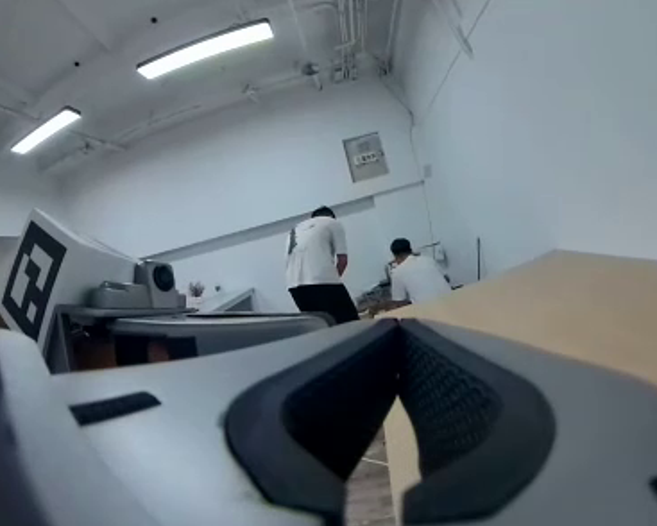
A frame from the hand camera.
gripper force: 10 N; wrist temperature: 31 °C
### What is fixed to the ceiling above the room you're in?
Two long lights

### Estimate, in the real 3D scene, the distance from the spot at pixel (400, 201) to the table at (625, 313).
roughly 2.82 m

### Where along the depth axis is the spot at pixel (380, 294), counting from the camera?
3.13 m, roughly.

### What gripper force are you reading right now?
My gripper force reads 10 N.

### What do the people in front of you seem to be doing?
Working on something, backs turned

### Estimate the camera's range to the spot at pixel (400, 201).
Roughly 3.12 m.

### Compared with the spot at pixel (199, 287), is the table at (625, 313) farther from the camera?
no

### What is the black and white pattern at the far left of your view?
A square fiducial marker

